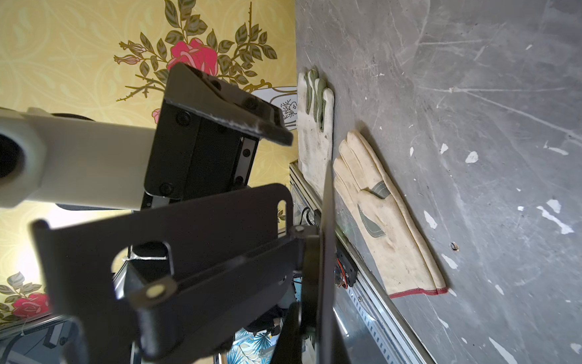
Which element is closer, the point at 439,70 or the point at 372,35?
the point at 439,70

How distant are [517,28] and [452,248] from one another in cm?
19.6

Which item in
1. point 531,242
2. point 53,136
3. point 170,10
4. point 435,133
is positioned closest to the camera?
point 53,136

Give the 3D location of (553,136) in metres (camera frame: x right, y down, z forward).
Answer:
(0.187, -0.030, 0.146)

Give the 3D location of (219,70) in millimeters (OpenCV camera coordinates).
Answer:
(-178, -264, 591)

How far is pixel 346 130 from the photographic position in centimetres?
38.8

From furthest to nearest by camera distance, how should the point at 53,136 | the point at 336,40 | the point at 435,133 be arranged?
the point at 336,40
the point at 435,133
the point at 53,136

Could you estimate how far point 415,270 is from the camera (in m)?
0.29

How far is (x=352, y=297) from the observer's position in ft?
1.68

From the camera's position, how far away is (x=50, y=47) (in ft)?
1.65

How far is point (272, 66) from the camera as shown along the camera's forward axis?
610 millimetres

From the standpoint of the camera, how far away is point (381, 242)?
352mm

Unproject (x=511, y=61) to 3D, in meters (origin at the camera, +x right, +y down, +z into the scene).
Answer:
(0.169, -0.086, 0.161)

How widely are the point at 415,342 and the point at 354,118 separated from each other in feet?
1.13

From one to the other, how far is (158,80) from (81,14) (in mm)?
156

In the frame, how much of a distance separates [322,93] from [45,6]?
0.55m

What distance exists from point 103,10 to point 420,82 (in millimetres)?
625

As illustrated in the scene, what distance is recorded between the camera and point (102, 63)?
0.53 meters

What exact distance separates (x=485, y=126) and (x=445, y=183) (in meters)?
0.07

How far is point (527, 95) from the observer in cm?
15.6

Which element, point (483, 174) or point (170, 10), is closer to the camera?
point (483, 174)

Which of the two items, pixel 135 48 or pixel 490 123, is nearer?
pixel 490 123

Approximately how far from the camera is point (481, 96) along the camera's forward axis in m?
0.18
